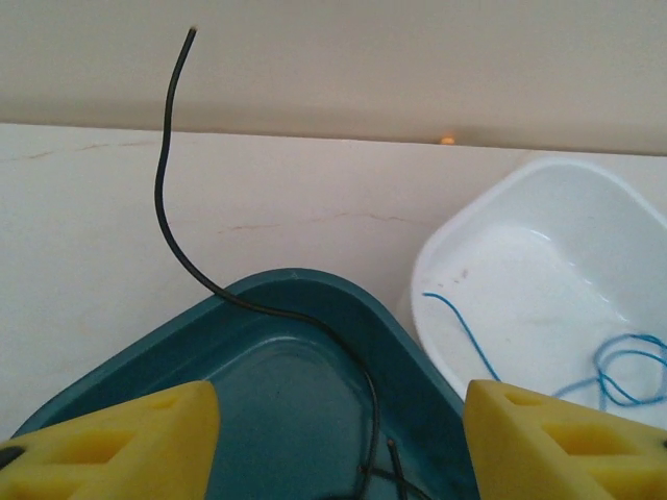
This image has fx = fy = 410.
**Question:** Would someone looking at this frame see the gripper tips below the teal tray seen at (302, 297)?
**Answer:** Yes.

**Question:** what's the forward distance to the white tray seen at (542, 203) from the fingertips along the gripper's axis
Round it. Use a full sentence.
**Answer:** Depth-wise, along the approach, the white tray seen at (542, 203) lies in front of the fingers by 7 in.

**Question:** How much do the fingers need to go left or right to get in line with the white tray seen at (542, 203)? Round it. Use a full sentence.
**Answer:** The horizontal offset in the image from the tool tip to the white tray seen at (542, 203) is 5 in to the right.

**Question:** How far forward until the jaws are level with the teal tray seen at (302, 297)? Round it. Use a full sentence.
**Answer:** The approach depth from the fingertips to the teal tray seen at (302, 297) is about 4 in.

